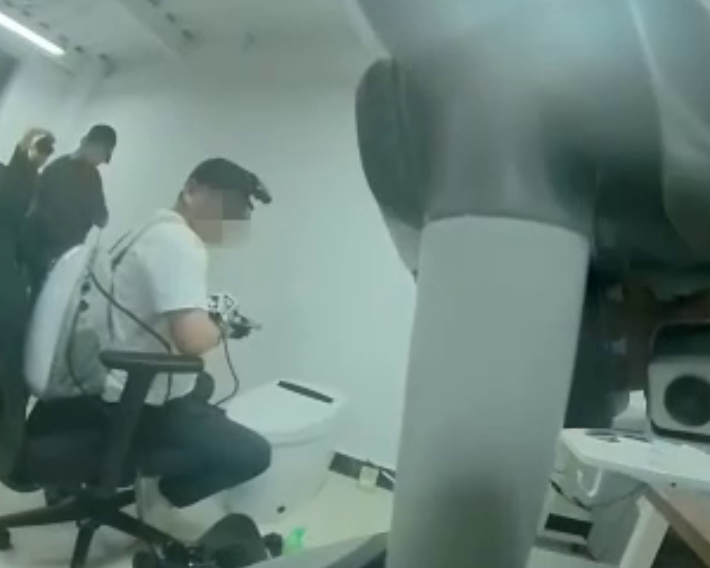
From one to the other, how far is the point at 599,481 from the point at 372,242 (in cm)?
172.6

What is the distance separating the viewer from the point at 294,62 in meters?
2.60

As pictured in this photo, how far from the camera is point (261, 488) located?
4.171ft

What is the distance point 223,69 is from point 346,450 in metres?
3.08

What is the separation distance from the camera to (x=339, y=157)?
7.516 feet

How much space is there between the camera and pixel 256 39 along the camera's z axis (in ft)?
9.17

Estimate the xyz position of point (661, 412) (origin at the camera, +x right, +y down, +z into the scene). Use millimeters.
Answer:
(111, 44, 95)

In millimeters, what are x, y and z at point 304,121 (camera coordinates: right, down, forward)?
(-364, -1113, 2438)

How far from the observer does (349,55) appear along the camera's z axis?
245.8 cm

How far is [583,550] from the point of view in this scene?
1.26m

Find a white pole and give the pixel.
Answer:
(467, 443)

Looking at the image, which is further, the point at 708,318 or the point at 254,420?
the point at 254,420

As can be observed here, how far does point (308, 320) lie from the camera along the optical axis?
2.15 metres

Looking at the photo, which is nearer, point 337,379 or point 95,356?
point 95,356

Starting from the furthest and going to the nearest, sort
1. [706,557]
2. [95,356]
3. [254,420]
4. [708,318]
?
[254,420] > [95,356] > [706,557] > [708,318]

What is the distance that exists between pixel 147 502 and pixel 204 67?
3.27 m

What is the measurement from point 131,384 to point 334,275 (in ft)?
4.78

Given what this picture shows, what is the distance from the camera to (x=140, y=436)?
85.6 centimetres
